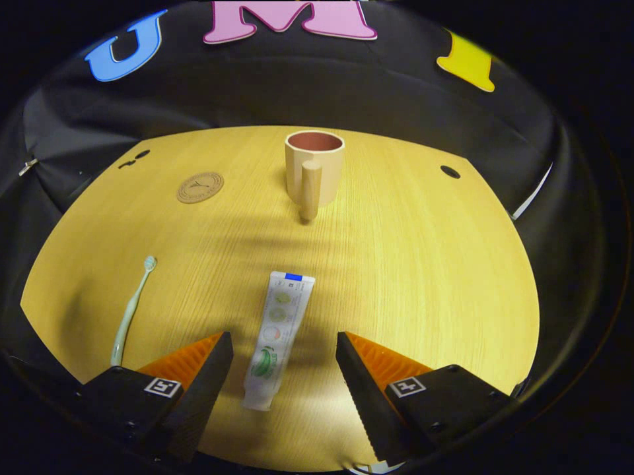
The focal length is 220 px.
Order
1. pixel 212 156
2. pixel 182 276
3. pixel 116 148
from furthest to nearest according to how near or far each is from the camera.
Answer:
pixel 116 148 > pixel 212 156 > pixel 182 276

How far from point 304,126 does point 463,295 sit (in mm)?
578

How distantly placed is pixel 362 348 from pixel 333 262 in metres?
0.145

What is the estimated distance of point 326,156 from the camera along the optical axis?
9.65 inches

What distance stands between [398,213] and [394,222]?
0.084ft

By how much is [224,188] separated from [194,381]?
0.337 metres

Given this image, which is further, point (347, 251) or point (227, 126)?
point (227, 126)

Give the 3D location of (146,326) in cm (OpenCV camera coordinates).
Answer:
(-19.9, 12.3, 17.3)

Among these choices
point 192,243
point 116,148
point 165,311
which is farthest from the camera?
point 116,148

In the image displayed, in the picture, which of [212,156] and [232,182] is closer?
[232,182]

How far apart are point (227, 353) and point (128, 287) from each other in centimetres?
21.0

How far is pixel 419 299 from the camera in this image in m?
0.229

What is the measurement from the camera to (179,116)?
0.447 m

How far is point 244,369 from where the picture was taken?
6.51 inches

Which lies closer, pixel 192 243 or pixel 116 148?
pixel 192 243

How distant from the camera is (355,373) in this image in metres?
0.095

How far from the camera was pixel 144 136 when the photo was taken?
495 millimetres

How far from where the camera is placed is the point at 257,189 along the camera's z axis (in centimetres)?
33.4

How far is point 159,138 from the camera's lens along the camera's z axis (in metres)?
0.515

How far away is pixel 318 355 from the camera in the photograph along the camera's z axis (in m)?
0.184

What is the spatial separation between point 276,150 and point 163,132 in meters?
0.471

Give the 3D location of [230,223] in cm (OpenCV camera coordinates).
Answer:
(-12.1, -2.2, 28.4)

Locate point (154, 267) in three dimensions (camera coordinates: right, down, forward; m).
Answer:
(-0.218, 0.046, 0.224)
